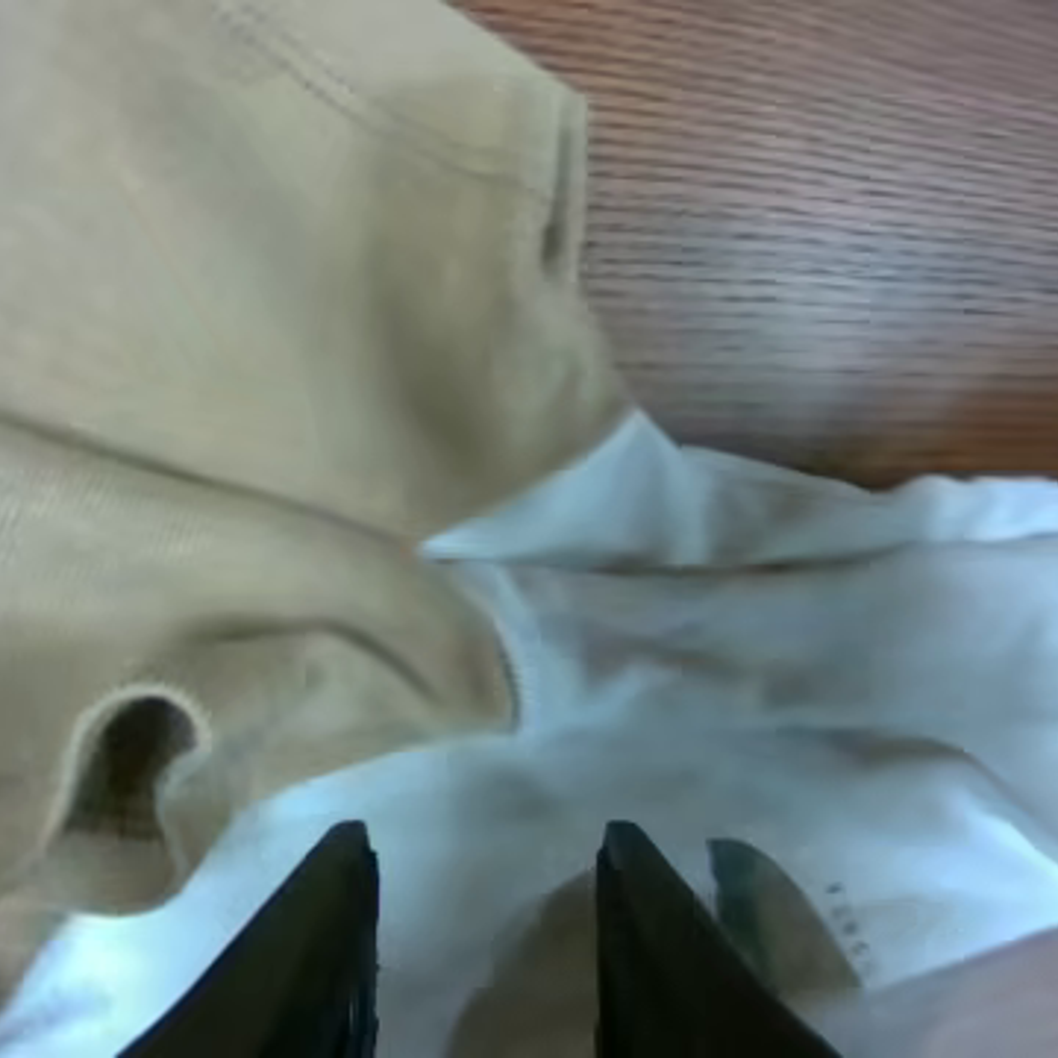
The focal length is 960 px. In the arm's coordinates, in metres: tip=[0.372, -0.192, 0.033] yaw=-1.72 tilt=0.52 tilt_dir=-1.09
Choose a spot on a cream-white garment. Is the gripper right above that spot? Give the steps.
Cream-white garment: at (841, 674)
Going straight down, the gripper lands at: (367, 735)
Error right in the picture ≈ 0.084 m
Error up in the picture ≈ -0.002 m
Picture right, in the arm's axes = (cos(yaw), sin(yaw)) = (cos(-1.72), sin(-1.72)) = (-0.149, -0.989)
Picture up, in the arm's axes = (-sin(yaw), cos(yaw)) = (0.989, -0.149)
Move = error right × picture right + error up × picture up = 0.084 × (-0.149, -0.989) + (-0.002) × (0.989, -0.149) = (-0.014, -0.083) m
Target = tip + move = (0.372, -0.192) + (-0.014, -0.083) = (0.358, -0.275) m
Distance to move = √((-0.014)² + (-0.083)²) = 0.084 m
Lined up (within 0.02 m)? 0.084 ≥ 0.02, so no
